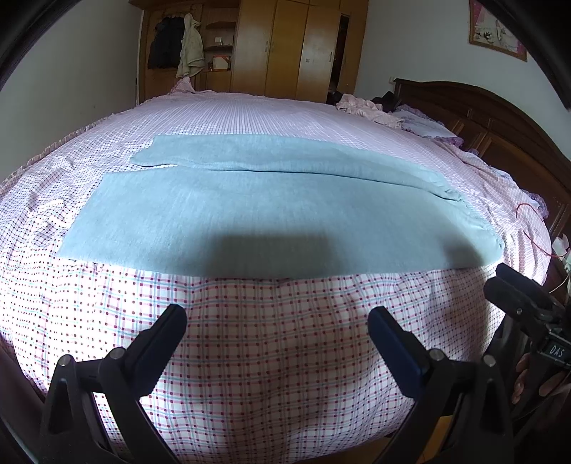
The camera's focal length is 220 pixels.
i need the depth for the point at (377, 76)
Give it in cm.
162.5 cm
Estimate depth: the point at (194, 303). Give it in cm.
11.1 cm
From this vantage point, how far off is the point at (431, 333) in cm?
12.0 cm
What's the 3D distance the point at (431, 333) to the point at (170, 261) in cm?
18.8 cm
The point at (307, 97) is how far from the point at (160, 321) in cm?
270.4 cm
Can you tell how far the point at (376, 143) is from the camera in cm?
47.5 cm
